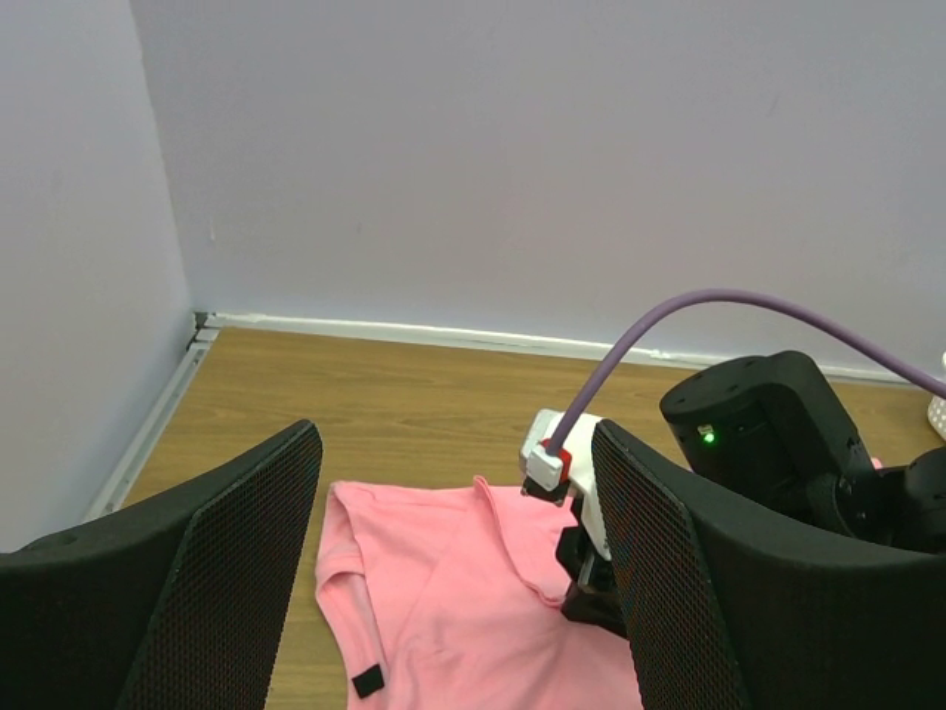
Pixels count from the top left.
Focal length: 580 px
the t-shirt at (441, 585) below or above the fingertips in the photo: below
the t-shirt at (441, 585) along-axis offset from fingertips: 2.8 inches
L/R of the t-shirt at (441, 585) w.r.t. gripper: left
